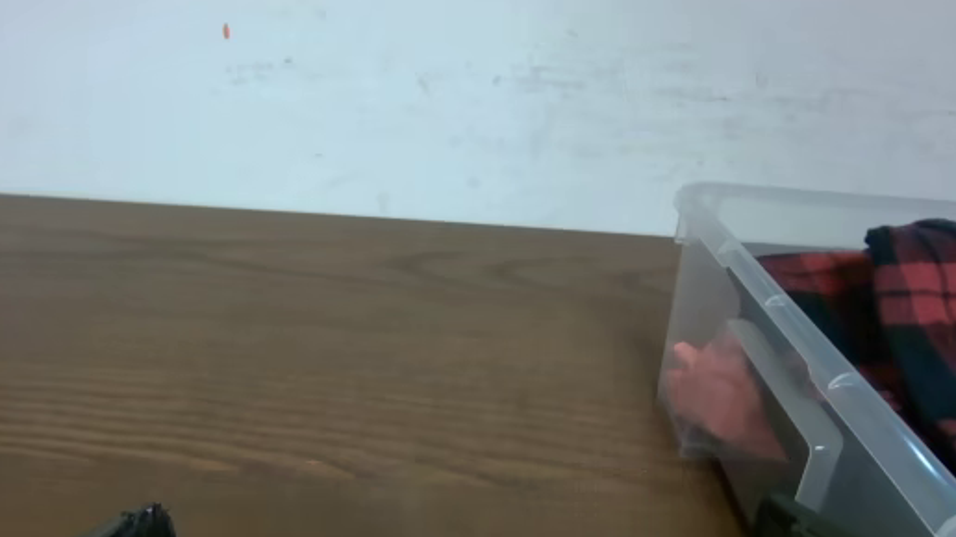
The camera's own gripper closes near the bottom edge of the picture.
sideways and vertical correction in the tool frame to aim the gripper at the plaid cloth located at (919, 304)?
19.5 cm right / 3.1 cm down
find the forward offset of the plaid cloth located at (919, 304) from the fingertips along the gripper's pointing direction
15.3 cm
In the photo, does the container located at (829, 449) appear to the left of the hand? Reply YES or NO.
NO
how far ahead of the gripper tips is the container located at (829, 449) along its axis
10.3 cm
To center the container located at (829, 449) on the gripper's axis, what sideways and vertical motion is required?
13.8 cm right / 6.5 cm down
